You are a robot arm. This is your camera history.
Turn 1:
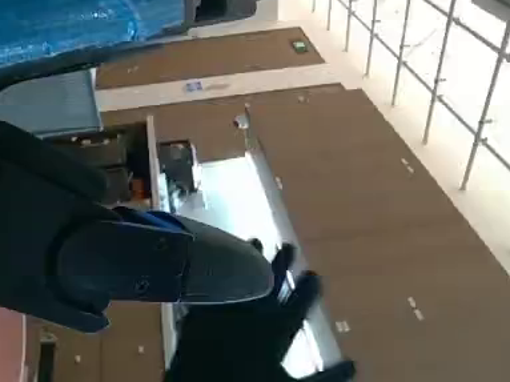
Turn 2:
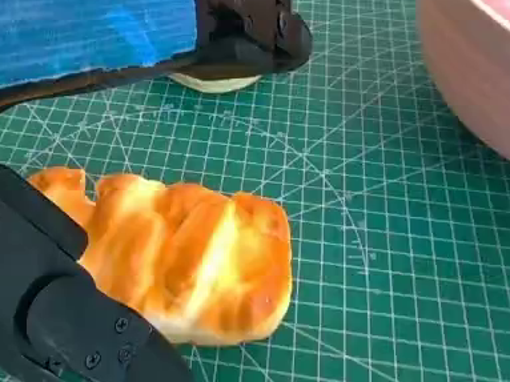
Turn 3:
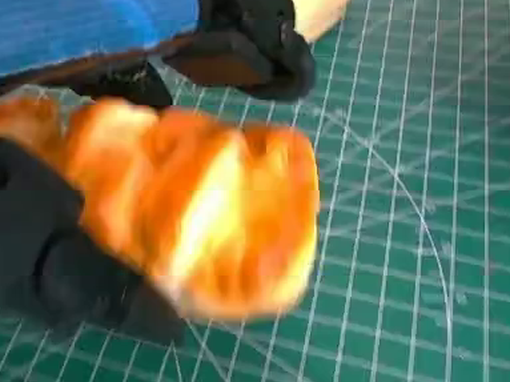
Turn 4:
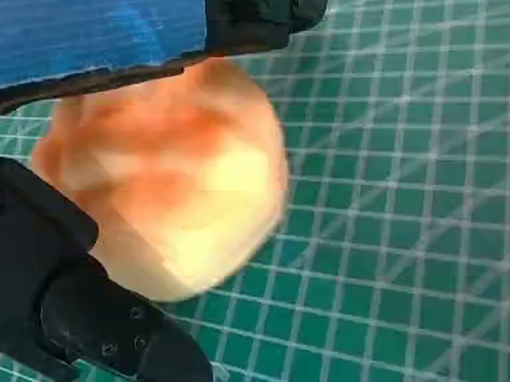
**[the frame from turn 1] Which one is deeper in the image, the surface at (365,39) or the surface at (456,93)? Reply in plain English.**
The more distant is the surface at (365,39).

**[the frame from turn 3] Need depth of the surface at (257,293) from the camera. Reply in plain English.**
Maybe 0.12 metres.

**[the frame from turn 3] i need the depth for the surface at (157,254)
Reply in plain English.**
Approximately 0.12 metres.

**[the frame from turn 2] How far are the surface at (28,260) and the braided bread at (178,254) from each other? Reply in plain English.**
About 0.10 metres.

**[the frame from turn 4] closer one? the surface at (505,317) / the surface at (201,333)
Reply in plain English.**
That's the surface at (505,317).

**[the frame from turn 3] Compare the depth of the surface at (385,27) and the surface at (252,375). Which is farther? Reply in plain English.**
My answer is the surface at (385,27).

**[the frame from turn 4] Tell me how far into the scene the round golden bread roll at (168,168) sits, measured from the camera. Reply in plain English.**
The depth is 0.13 metres.

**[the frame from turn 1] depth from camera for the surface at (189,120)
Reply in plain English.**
Close to 3.63 metres.

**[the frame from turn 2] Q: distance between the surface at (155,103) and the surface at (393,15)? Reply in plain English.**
The distance is about 0.16 metres.

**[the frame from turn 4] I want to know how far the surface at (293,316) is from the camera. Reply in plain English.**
About 0.15 metres.

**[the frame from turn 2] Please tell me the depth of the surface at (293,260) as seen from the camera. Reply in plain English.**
It's about 0.23 metres away.

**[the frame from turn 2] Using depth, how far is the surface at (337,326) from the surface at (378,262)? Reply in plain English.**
Roughly 0.04 metres.

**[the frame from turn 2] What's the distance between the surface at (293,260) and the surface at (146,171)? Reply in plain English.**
Roughly 0.08 metres in a straight line.

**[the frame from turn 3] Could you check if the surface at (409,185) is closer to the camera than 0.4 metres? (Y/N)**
Y

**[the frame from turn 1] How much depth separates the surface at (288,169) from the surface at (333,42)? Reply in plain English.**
The surface at (333,42) is 1.54 metres farther back.

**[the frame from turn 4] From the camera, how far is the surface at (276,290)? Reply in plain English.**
0.15 metres from the camera.

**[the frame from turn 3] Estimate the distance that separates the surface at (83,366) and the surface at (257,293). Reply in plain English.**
Close to 0.07 metres.

